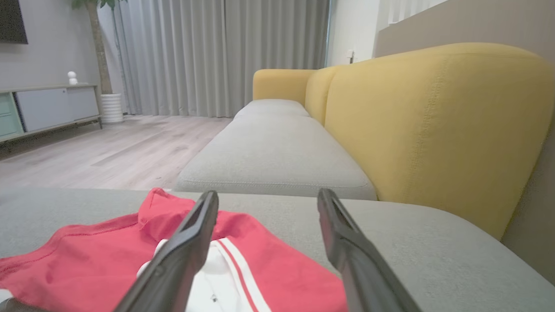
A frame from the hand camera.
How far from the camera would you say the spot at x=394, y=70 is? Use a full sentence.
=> The spot at x=394, y=70 has a depth from the camera of 0.730 meters.
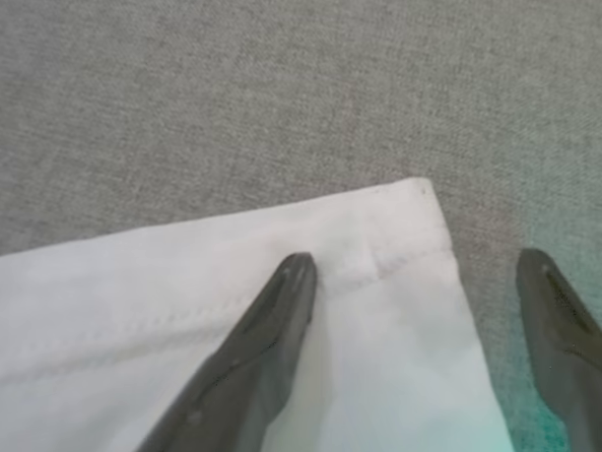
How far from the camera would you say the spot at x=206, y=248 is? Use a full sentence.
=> The spot at x=206, y=248 has a depth from the camera of 0.106 meters.
